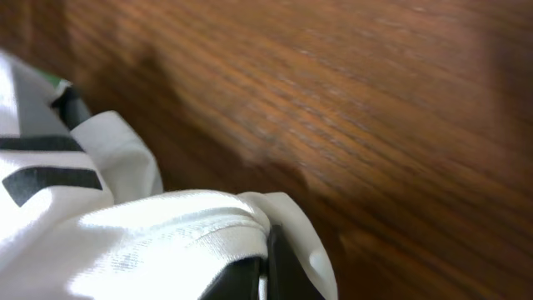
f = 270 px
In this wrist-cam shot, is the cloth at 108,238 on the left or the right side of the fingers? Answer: Looks like left.
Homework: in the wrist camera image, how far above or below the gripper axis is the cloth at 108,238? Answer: About 0.002 meters up.
